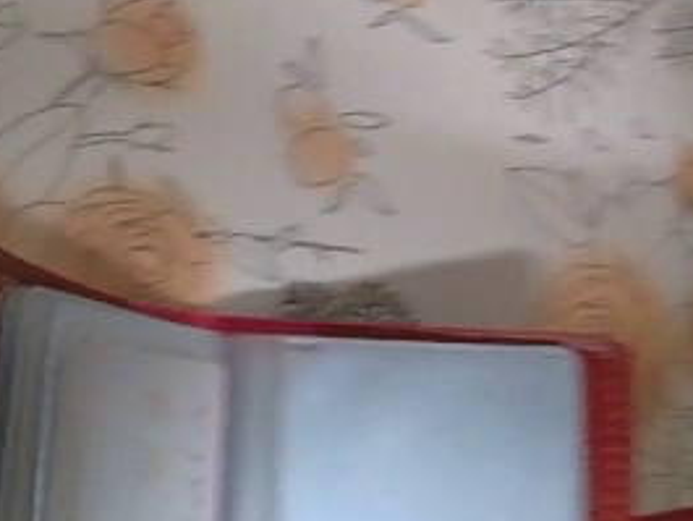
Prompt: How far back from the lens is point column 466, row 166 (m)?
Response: 0.211 m

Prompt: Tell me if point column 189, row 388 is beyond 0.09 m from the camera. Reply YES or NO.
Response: YES

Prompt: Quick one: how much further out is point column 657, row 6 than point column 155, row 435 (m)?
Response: 0.090 m

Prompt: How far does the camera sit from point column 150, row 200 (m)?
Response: 0.178 m

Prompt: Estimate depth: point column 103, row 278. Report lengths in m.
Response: 0.172 m

